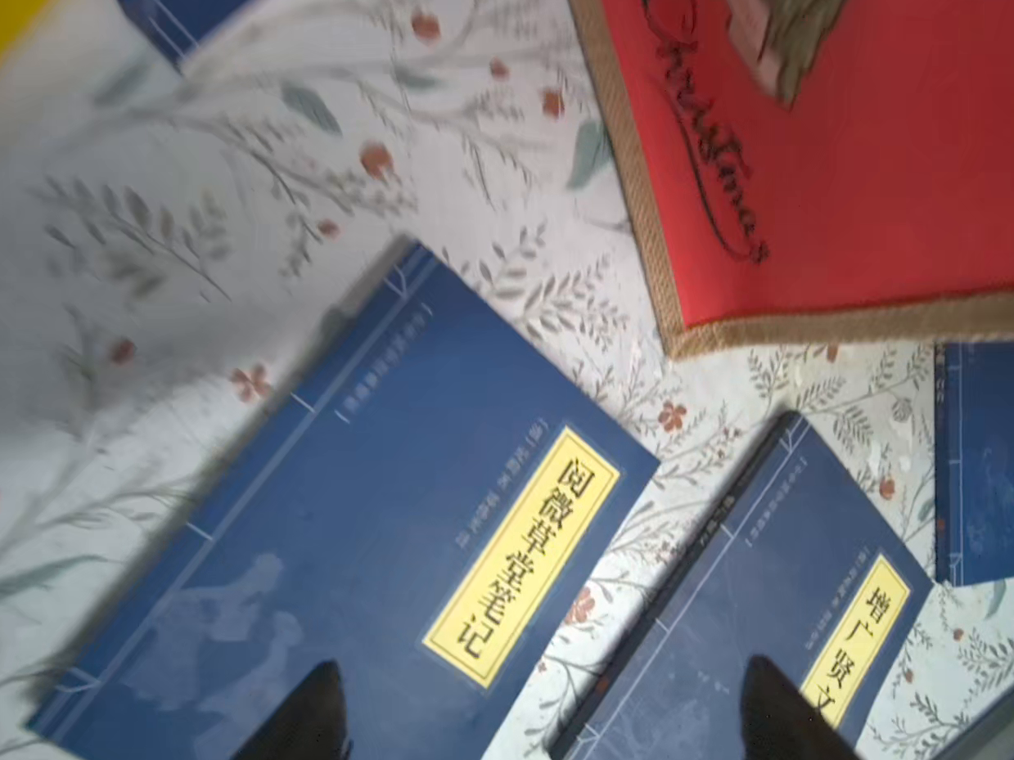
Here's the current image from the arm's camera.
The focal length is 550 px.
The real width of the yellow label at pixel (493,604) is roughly 29mm.
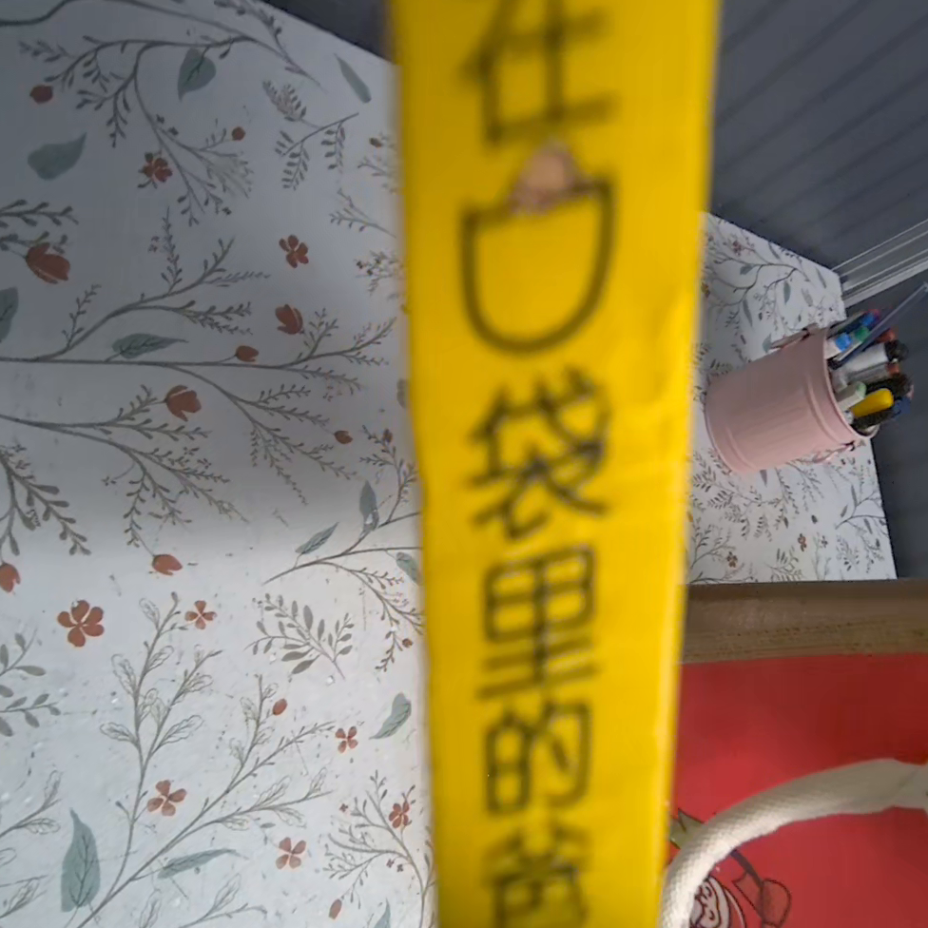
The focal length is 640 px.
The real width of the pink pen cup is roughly 109mm.
